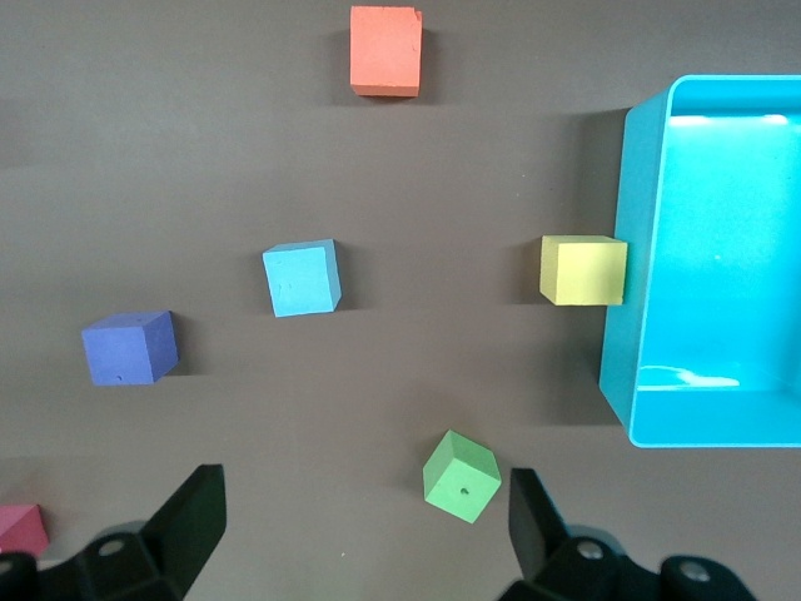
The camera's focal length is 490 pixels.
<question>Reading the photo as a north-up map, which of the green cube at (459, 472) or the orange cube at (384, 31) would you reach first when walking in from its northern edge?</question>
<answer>The orange cube</answer>
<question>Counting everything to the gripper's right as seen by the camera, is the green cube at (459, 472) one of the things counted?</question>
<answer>Yes</answer>
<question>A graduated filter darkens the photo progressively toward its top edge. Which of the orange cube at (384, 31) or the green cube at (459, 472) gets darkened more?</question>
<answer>The orange cube</answer>
